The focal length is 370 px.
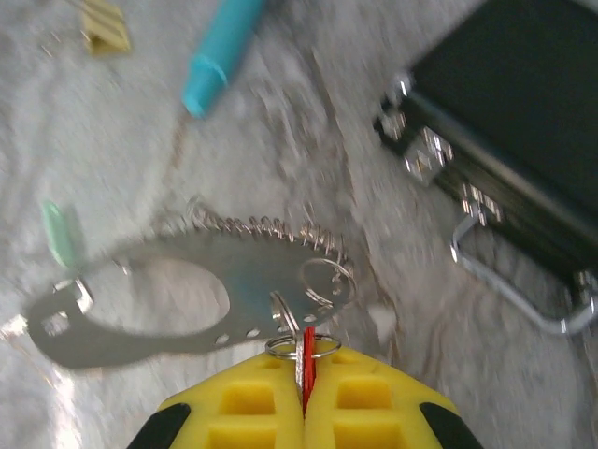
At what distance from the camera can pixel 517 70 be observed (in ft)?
0.856

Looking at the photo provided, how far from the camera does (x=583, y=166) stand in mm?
231

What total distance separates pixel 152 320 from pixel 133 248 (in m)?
0.051

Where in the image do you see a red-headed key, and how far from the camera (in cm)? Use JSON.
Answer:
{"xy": [308, 363], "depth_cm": 7.8}

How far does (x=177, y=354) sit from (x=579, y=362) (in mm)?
266

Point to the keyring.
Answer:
(140, 304)

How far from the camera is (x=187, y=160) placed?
276mm

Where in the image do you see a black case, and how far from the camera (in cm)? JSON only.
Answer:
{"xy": [523, 112], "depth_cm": 24.5}

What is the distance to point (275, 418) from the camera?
61 millimetres

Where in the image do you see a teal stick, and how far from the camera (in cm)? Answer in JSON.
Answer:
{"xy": [220, 49], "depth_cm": 29.0}

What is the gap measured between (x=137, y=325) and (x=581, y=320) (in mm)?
285

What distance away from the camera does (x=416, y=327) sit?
243mm

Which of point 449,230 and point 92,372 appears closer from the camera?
point 92,372

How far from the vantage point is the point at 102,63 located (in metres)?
0.305

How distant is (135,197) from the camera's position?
0.851 feet

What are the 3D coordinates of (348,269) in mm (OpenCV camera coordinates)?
(33, 31, 254)

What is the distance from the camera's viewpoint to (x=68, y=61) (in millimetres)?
302

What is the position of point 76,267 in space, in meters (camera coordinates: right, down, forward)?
(-0.146, 0.027, 0.235)

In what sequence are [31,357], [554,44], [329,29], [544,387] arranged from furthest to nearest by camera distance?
[329,29] > [554,44] > [544,387] > [31,357]

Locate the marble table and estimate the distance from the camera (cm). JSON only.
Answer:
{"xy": [112, 140], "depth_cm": 27.6}

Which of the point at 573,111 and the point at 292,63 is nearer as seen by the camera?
the point at 573,111

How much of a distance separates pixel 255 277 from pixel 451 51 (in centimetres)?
21.3
